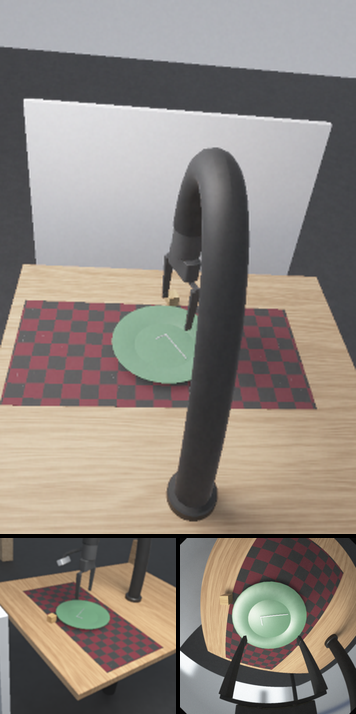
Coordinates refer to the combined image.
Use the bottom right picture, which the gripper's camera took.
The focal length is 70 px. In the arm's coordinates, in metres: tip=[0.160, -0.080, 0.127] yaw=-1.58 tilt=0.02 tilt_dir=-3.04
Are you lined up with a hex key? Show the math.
Hex key: pixel (271, 615)
Where the gripper would land: (270, 616)
Error right in the image ≈ 0.001 m
Error up in the image ≈ 0.005 m
Image right, in the arm's axes = (cos(yaw), sin(yaw)) = (cos(-1.58), sin(-1.58)) = (-0.009, -1.000)
Image up, in the arm's axes = (-sin(yaw), cos(yaw)) = (1.000, -0.009)
Move = error right · image right + error up · image up = 0.001 · (-0.009, -1.000) + 0.005 · (1.000, -0.009) = (0.005, -0.001) m
Goal = tip + move = (0.160, -0.080) + (0.005, -0.001) = (0.165, -0.081) m
Length of the move = √(0.005² + (-0.001)²) = 0.005 m
Lined up (within 0.02 m)? 0.005 < 0.02, so yes
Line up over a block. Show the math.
Block: pixel (226, 599)
Where the gripper would land: (270, 616)
Error right in the image ≈ -0.123 m
Error up in the image ≈ 0.067 m
Image right, in the arm's axes = (cos(yaw), sin(yaw)) = (cos(-1.58), sin(-1.58)) = (-0.009, -1.000)
Image up, in the arm's axes = (-sin(yaw), cos(yaw)) = (1.000, -0.009)
Move = error right · image right + error up · image up = -0.123 · (-0.009, -1.000) + 0.067 · (1.000, -0.009) = (0.068, 0.122) m
Goal = tip + move = (0.160, -0.080) + (0.068, 0.122) = (0.228, 0.042) m
Length of the move = √(0.068² + 0.122²) = 0.140 m
Lined up before moving (within 0.02 m)? 0.140 ≥ 0.02, so no
